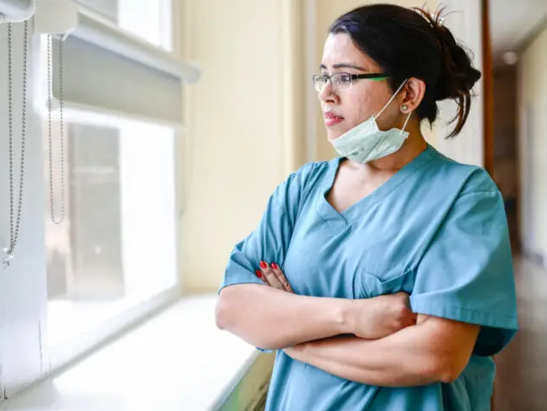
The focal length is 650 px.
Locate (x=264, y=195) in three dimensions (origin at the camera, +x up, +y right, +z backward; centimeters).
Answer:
(4, -4, -263)

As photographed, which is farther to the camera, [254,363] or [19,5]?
[254,363]

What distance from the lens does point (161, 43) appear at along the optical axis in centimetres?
247

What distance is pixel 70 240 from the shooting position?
2066 millimetres

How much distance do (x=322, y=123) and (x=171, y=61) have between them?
87cm

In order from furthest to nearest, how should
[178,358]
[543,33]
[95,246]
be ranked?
1. [543,33]
2. [95,246]
3. [178,358]

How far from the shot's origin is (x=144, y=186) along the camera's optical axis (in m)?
2.53

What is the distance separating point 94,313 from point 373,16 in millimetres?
1374

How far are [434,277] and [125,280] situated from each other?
65.2 inches

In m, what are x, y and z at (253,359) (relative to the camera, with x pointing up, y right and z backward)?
(-0.44, -0.06, -1.87)

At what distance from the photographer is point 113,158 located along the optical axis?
7.82 ft

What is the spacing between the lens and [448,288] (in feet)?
3.50

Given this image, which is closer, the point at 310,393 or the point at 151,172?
the point at 310,393

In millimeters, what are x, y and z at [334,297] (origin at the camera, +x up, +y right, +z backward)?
(-166, 111, -1185)

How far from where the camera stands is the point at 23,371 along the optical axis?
1.47 metres

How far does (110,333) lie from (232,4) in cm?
138

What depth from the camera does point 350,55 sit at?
1194 millimetres

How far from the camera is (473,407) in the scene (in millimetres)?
1227

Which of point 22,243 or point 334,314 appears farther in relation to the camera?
point 22,243

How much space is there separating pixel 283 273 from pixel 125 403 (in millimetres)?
476

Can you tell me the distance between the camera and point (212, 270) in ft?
8.77

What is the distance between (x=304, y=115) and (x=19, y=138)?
1.54 m

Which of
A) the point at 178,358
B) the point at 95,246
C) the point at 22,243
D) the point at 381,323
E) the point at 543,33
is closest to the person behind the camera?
the point at 381,323
